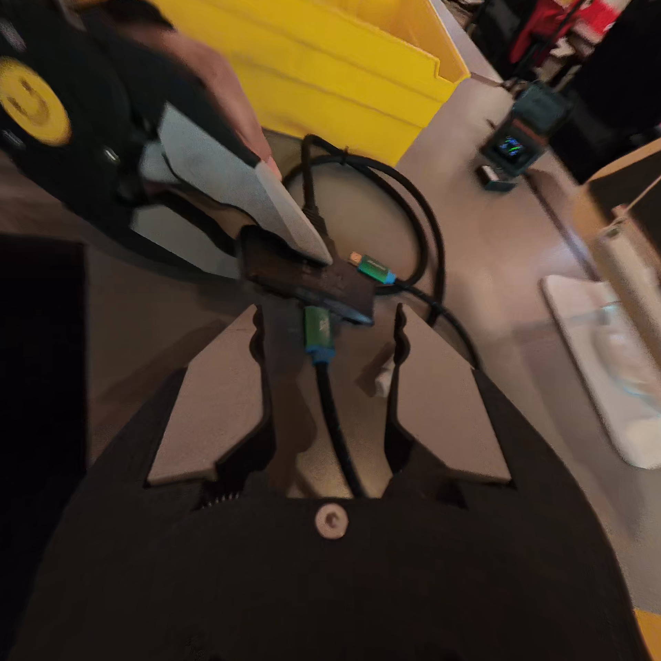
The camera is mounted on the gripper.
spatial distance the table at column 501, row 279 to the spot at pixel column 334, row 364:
24.3 cm
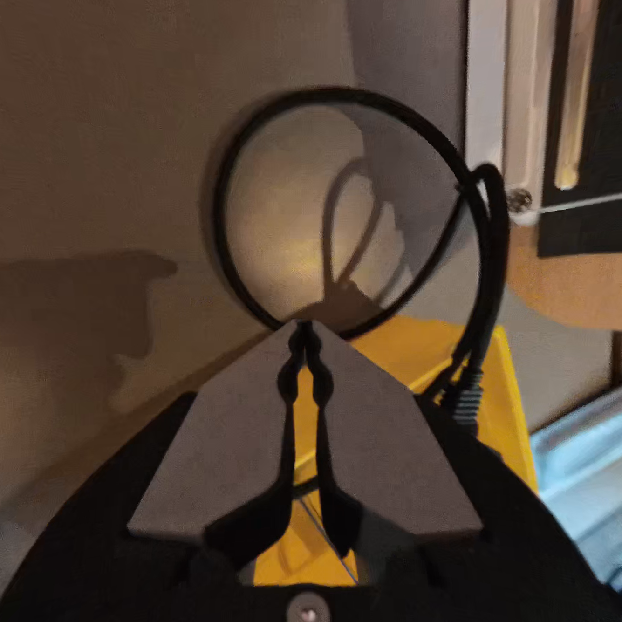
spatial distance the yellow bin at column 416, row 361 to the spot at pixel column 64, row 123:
22.1 cm
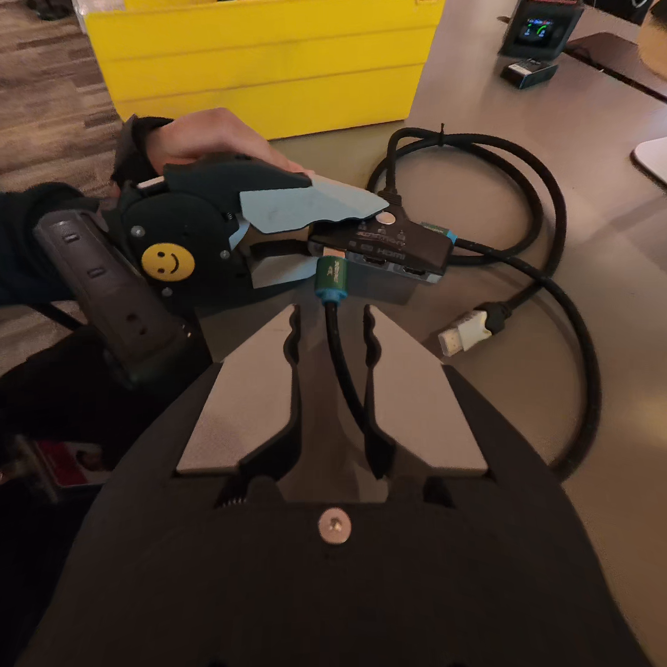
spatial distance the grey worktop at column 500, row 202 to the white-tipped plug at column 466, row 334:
16.2 cm
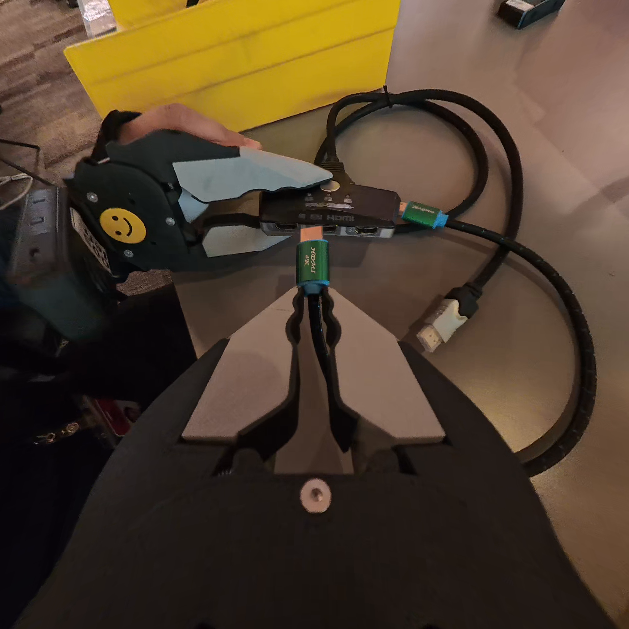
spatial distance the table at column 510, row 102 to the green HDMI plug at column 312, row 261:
28.6 cm
